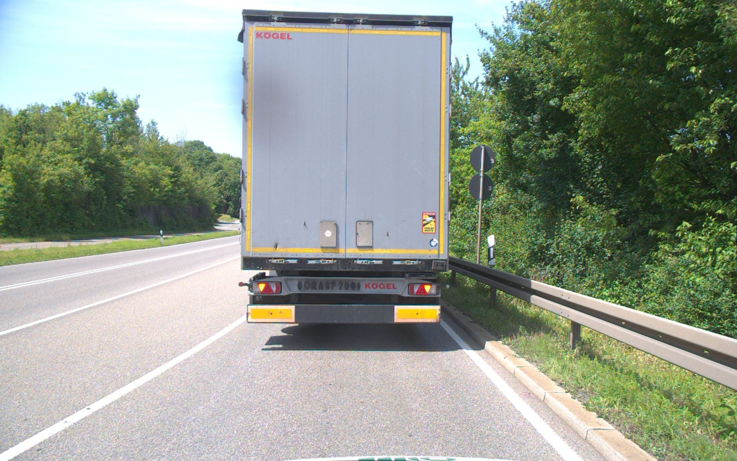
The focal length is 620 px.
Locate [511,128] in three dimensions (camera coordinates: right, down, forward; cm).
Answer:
(366, -249, 1651)

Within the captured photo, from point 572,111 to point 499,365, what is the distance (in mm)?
8454

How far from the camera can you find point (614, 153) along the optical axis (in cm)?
1199

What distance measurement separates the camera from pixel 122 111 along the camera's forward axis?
63585mm

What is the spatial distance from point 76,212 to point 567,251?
147 feet

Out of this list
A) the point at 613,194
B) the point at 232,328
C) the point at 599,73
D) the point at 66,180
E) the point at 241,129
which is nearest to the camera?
the point at 241,129

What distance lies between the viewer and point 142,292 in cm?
1376

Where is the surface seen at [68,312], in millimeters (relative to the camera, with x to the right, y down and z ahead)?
(-5172, 1382, 10470)

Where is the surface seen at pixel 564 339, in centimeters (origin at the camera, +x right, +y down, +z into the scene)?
(217, 123, 709)

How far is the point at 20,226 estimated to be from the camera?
1614 inches

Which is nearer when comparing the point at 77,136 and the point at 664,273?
the point at 664,273

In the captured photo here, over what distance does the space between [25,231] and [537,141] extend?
37.8 metres

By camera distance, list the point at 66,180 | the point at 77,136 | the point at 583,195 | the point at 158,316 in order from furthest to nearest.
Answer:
the point at 77,136 > the point at 66,180 > the point at 583,195 > the point at 158,316

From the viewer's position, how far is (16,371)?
6.37 m

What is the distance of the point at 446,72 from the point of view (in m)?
7.54

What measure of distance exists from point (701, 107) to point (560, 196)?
5.91 m

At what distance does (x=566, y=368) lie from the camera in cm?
611

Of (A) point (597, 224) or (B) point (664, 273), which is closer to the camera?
(B) point (664, 273)

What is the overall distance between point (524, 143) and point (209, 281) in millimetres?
8806

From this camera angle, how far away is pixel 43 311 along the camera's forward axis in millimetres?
10682

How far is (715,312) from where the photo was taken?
8.16 meters

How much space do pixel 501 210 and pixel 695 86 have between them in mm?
10762

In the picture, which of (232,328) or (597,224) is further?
(597,224)
